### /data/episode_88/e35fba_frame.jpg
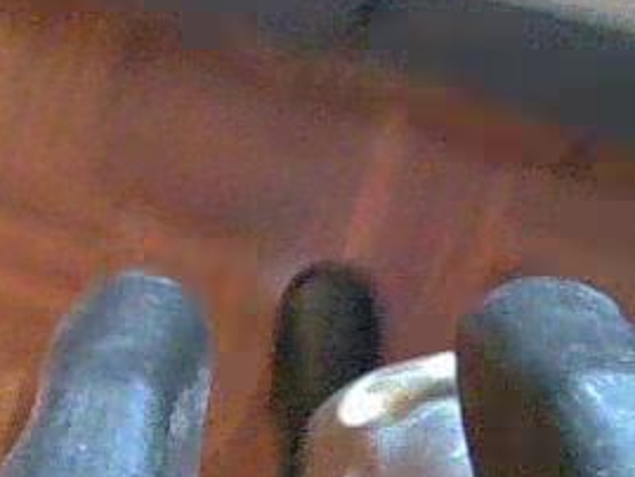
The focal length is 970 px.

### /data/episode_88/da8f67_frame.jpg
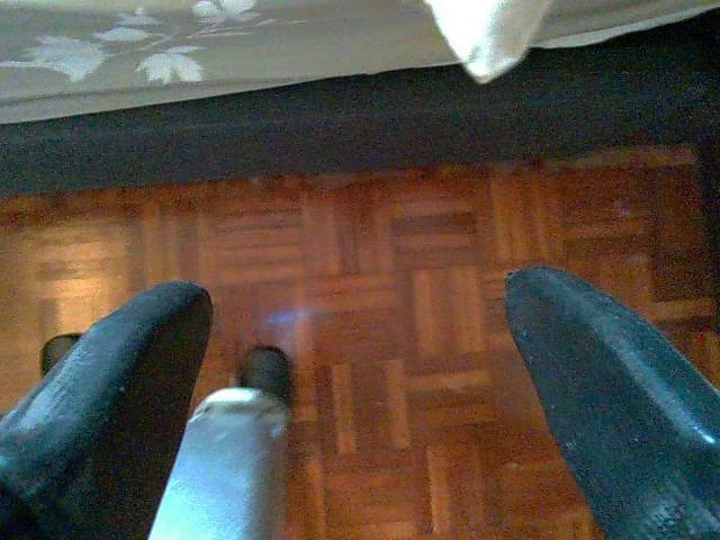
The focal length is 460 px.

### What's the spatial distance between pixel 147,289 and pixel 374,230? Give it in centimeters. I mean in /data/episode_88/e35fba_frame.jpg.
56.9 cm

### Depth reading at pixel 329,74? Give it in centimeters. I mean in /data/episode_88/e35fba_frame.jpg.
65.1 cm

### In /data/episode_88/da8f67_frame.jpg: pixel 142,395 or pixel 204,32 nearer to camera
Pixel 142,395

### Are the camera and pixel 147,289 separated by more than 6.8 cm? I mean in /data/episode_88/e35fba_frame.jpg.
Yes

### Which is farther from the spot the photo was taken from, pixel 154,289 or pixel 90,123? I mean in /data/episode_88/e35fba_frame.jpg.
Pixel 90,123

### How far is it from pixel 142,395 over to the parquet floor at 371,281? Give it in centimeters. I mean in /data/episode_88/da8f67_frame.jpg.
60.4 cm

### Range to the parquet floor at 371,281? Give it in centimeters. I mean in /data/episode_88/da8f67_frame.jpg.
67.0 cm

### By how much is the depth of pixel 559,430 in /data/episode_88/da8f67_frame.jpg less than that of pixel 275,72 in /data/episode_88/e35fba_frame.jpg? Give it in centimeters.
56.7 cm

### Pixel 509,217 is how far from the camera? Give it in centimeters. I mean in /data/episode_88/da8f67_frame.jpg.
69.2 cm

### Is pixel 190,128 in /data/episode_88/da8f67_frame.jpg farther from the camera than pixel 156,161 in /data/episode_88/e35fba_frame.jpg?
No

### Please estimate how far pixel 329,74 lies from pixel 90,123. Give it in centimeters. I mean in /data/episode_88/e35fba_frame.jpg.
16.7 cm

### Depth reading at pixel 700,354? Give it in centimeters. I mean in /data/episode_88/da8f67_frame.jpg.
71.0 cm

